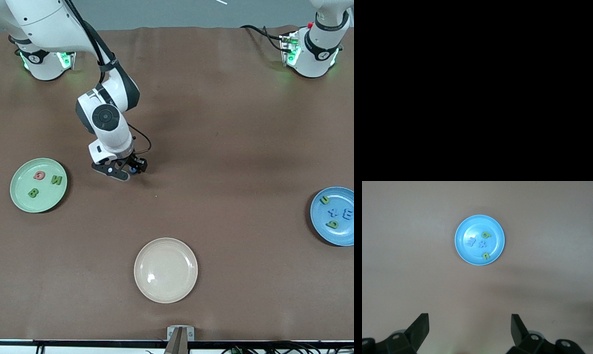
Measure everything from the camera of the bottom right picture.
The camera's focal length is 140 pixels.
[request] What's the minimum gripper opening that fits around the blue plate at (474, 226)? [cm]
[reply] 20.0 centimeters
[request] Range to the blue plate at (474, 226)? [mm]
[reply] Depth: 564 millimeters.
